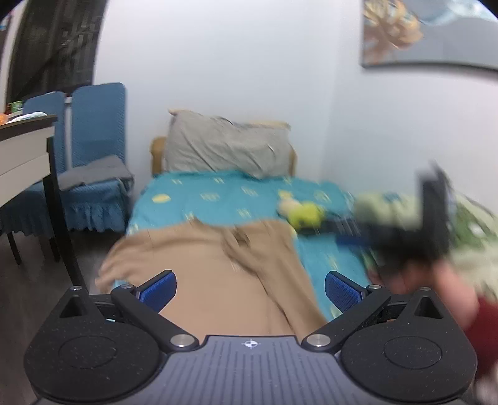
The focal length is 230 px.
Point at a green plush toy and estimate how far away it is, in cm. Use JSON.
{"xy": [307, 214], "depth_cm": 71.2}
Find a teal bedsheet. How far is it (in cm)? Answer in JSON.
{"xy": [222, 197], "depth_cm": 89.8}
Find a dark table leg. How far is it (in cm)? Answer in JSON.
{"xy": [54, 203], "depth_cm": 59.6}
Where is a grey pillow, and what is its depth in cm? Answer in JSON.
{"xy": [201, 144], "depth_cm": 108.7}
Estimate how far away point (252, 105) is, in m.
1.268
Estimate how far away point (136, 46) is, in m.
0.951
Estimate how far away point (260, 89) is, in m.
1.237
